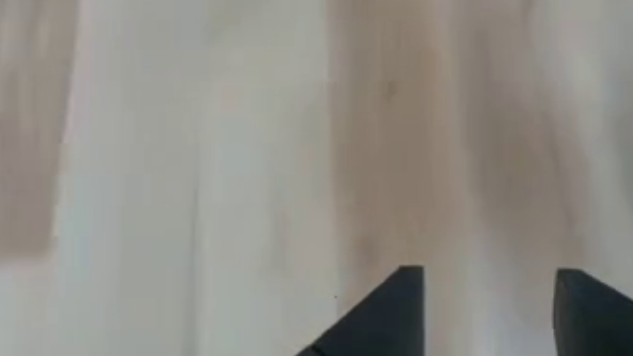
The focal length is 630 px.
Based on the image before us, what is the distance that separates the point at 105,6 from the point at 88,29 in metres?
0.01

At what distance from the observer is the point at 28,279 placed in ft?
0.66

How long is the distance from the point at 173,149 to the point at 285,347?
74 millimetres

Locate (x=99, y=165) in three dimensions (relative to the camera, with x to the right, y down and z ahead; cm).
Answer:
(-6.7, -0.4, 21.4)

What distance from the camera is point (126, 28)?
0.772 ft

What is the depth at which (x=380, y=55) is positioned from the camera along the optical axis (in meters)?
0.22

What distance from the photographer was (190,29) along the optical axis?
0.765 ft

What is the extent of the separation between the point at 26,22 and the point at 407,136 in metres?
0.14

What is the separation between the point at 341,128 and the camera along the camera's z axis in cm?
21.3

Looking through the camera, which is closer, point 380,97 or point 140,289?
point 140,289

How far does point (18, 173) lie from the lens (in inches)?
8.48

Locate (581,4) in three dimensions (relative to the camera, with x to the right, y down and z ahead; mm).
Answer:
(101, -66, 226)

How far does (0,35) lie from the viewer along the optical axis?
237 mm

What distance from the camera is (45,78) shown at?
0.751 feet

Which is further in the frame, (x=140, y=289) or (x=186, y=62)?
(x=186, y=62)

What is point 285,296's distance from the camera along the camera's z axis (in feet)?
0.63

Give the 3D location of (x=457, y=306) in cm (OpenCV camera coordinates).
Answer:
(4.3, 3.9, 18.6)

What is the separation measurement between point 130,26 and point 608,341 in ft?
0.67

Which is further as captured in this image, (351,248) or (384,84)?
(384,84)

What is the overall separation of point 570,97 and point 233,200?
0.12 m

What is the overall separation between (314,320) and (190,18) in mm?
117
